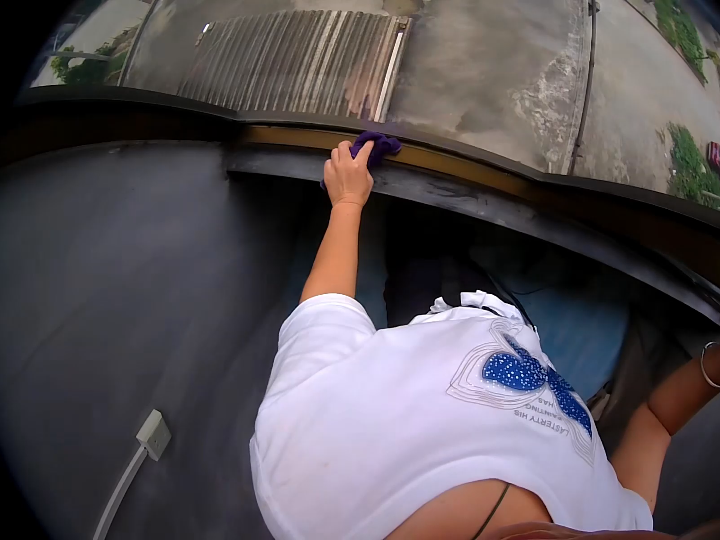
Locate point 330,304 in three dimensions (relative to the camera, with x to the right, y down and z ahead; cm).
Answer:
(-3.2, 3.7, 29.6)

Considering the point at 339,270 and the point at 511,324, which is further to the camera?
the point at 339,270

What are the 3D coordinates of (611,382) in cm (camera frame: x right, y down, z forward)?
(211.1, 94.0, 147.0)

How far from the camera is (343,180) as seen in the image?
1.552 ft

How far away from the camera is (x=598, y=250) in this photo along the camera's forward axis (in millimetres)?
547

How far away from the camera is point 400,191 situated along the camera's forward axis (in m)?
0.573

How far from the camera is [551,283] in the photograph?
1.272 meters

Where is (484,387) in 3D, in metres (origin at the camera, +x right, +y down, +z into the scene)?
(0.102, 0.098, 0.199)

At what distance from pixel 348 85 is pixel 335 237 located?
447.9cm

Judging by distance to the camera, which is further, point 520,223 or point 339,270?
point 520,223

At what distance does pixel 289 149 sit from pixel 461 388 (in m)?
0.568

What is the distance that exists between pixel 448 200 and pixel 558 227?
29.2 cm

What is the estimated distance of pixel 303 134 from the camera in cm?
52.3

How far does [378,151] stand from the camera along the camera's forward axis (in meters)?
0.499

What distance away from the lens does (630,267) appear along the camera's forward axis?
1.842ft

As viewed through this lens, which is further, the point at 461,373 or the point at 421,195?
the point at 421,195

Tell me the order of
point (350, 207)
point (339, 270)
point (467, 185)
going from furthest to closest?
point (467, 185), point (350, 207), point (339, 270)

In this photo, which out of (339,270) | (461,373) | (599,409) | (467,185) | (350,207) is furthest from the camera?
(599,409)

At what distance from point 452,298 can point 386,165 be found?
301mm

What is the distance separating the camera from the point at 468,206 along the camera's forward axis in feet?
1.853

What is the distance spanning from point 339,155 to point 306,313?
0.307m

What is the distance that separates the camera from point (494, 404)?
185 mm

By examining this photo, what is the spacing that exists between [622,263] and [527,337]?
1.980ft
